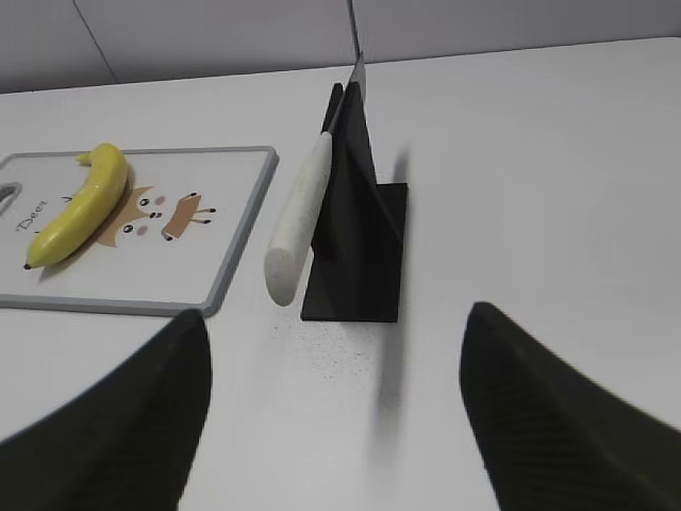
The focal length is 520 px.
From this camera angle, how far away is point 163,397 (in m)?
0.092

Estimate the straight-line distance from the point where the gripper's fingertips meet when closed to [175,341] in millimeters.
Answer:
38

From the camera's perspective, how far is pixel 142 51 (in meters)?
0.750

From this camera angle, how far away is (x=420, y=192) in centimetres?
50.1

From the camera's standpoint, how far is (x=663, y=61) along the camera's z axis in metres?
0.572

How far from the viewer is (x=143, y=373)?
89mm

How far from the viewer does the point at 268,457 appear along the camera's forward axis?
35.3 cm

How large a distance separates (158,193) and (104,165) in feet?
0.207

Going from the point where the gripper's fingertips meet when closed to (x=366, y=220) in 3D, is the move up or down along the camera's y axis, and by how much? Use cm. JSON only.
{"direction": "up", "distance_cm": 3.7}

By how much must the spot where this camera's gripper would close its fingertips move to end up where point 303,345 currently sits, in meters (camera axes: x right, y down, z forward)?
(-0.029, 0.061, 0.286)

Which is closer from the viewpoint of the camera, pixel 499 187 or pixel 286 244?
pixel 286 244

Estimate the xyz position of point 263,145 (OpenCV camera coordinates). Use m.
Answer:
(-0.091, -0.103, 0.599)

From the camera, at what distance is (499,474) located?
0.328ft

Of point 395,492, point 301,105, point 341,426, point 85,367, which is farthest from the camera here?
point 301,105

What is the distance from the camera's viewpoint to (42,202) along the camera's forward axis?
59.1cm

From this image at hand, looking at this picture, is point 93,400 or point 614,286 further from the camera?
point 614,286

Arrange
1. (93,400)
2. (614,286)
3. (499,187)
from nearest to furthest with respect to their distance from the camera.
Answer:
(93,400) < (614,286) < (499,187)

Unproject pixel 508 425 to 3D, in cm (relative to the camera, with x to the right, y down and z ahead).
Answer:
(3.0, 3.4, 9.5)

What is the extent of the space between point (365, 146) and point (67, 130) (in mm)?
466

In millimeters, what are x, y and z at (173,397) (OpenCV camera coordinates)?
(-31, 30, 97)

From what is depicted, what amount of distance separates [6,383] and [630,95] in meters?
0.641

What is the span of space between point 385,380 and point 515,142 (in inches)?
11.26

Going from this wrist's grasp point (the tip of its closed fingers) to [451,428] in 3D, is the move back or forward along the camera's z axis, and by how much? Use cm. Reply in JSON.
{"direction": "forward", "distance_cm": 22.2}

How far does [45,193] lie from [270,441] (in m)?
0.425

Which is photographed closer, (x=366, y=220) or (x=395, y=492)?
(x=395, y=492)

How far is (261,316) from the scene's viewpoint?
0.433 metres
